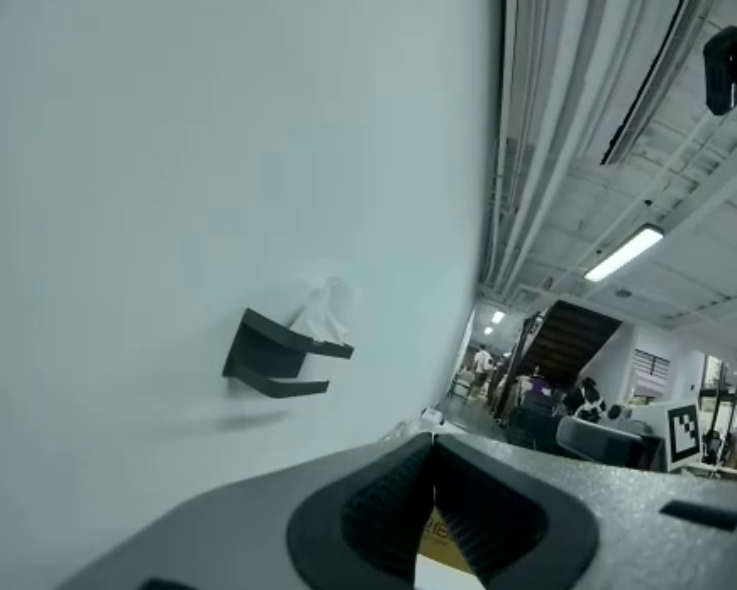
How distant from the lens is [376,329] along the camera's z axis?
771mm

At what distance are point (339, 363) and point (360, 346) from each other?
0.100 m

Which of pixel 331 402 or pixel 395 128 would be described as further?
pixel 331 402

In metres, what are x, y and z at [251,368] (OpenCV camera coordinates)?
(-0.177, 0.106, 0.370)

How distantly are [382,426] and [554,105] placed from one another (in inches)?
73.79

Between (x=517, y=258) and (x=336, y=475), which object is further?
(x=517, y=258)

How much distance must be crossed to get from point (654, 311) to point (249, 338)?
442.5 cm

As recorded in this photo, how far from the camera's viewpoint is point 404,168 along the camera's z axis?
603 millimetres

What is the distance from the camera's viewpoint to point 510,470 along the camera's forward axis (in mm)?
61

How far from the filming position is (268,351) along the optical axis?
1.295 feet

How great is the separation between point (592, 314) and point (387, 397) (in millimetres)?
3770

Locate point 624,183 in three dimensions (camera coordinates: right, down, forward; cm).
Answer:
(191.1, -93.3, 129.4)

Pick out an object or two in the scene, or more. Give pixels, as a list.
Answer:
- holder run exposed ceiling pipes [559,85]

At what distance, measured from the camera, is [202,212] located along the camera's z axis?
0.254 meters

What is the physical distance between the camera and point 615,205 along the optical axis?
1.504 meters

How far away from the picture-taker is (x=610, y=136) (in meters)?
0.966

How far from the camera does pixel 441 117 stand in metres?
0.681

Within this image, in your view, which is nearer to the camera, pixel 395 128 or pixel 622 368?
pixel 395 128
